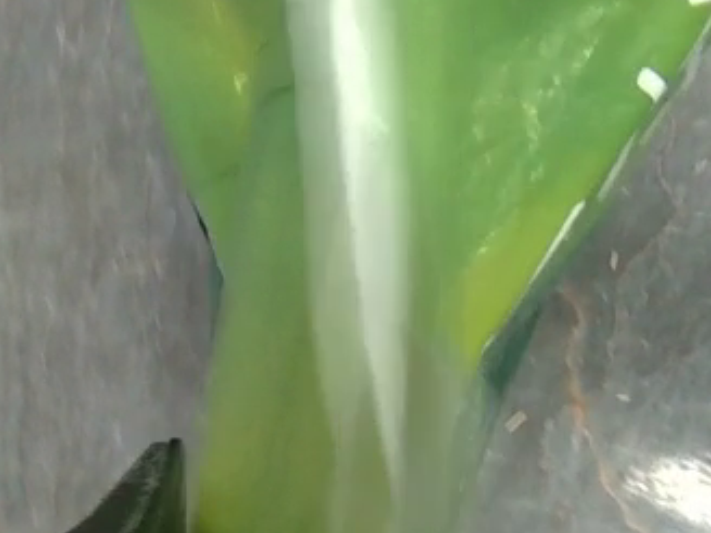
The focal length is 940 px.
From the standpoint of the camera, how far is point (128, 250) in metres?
0.40

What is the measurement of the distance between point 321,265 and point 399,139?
14mm

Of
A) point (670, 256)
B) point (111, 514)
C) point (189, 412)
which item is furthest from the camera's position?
point (189, 412)

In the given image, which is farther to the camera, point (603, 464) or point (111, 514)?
point (603, 464)

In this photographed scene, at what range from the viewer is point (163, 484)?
0.391 ft

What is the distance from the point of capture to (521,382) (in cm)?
36.5

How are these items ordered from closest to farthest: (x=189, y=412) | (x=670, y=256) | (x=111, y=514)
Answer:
(x=111, y=514), (x=670, y=256), (x=189, y=412)

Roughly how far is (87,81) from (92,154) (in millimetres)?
32

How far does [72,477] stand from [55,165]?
139 millimetres

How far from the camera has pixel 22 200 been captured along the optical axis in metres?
0.41

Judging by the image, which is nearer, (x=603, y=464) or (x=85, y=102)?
(x=603, y=464)

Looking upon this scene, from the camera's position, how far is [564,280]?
36.2cm

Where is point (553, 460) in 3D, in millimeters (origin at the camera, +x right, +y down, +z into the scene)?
(75, 75, 362)

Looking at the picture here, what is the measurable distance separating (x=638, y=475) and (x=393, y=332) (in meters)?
0.30

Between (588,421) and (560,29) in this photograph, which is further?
(588,421)

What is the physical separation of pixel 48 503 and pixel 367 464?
36.2 cm

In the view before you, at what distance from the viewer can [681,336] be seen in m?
0.35

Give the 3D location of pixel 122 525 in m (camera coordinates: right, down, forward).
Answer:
(-0.026, 0.029, 0.102)

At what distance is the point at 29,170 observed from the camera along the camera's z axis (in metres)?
0.41

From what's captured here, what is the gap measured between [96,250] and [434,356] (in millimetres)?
337

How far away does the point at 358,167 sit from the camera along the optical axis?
0.289ft

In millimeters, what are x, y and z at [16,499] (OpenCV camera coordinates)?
(-156, 107, 410)

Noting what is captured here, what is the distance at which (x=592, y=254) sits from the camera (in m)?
0.36
